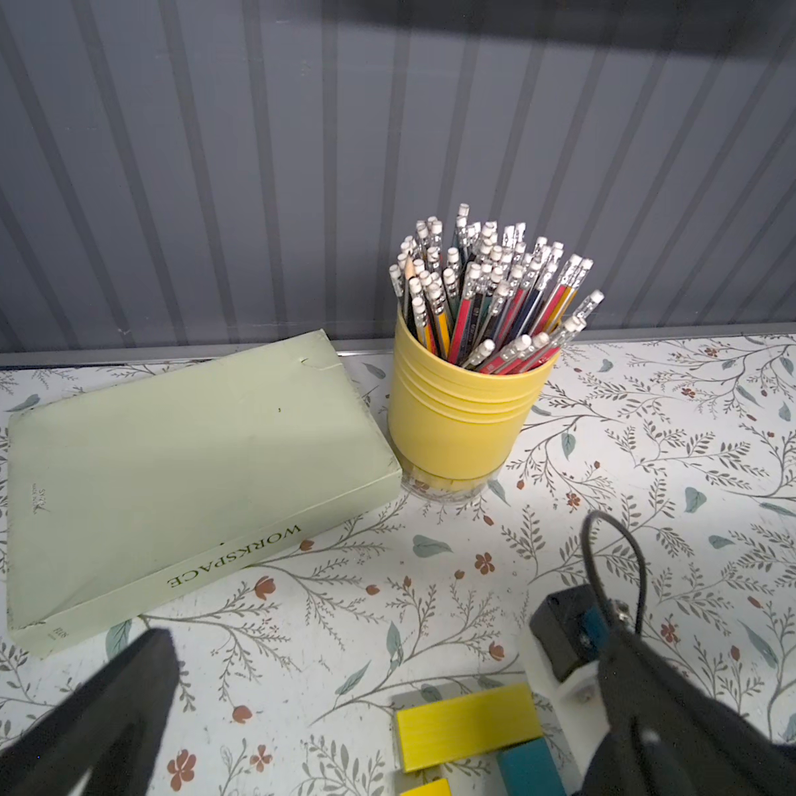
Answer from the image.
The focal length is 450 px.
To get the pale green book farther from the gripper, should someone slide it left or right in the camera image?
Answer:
Left.
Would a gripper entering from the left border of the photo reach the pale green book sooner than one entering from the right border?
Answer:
Yes.
